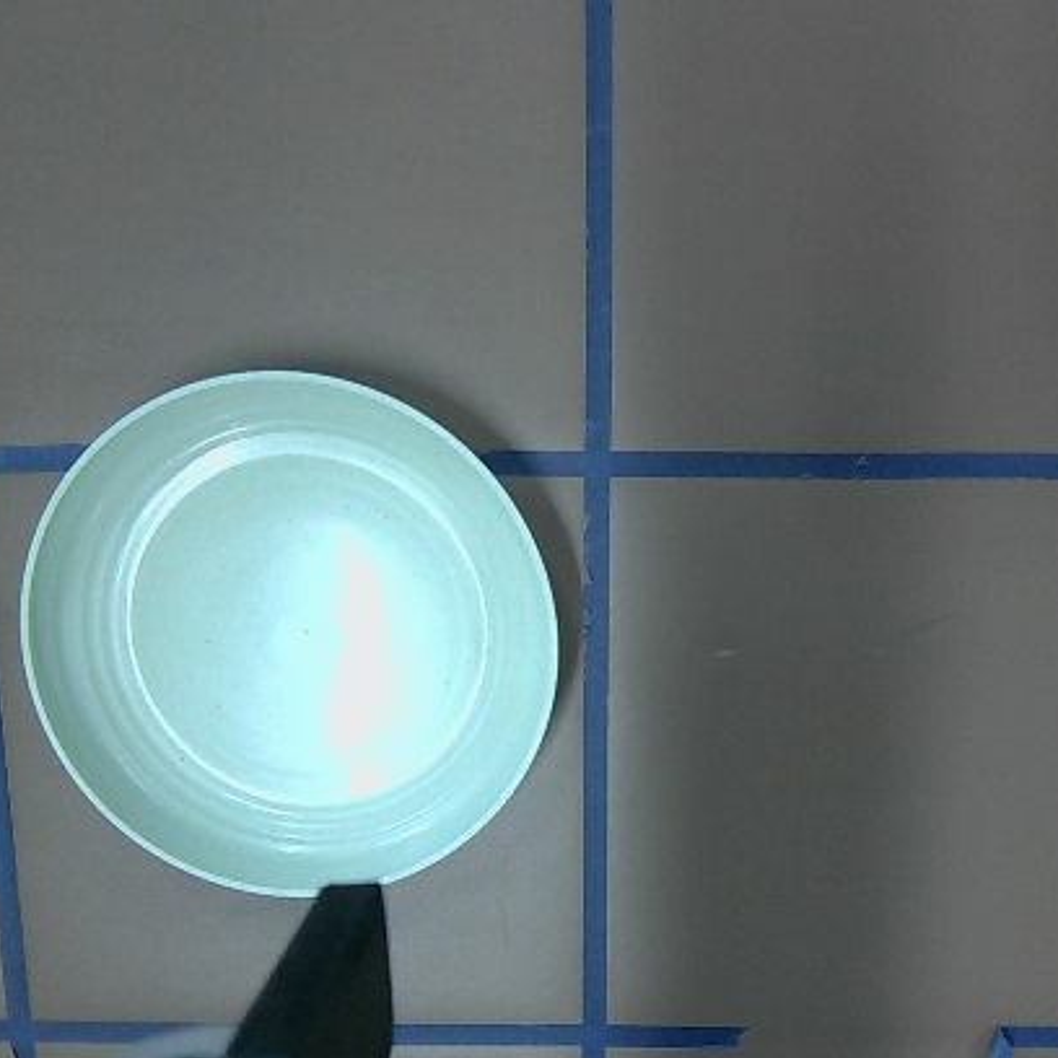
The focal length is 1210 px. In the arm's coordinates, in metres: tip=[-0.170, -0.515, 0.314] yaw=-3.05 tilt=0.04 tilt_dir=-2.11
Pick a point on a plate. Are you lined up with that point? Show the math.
Plate: pixel (291, 631)
Where the gripper would land: (689, 580)
Gap right in the image ≈ -0.153 m
Gap up in the image ≈ -0.015 m
Image right, in the arm's axes = (cos(yaw), sin(yaw)) = (cos(-3.05), sin(-3.05)) = (-0.996, -0.091)
Image up, in the arm's axes = (-sin(yaw), cos(yaw)) = (0.091, -0.996)
Move = gap right × image right + gap up × image up = -0.153 × (-0.996, -0.091) + (-0.015) × (0.091, -0.996) = (0.151, 0.029) m
Goal = tip + move = (-0.170, -0.515) + (0.151, 0.029) = (-0.019, -0.486) m
Distance to move = √(0.151² + 0.029²) = 0.154 m
Lined up (within 0.02 m)? 0.154 ≥ 0.02, so no
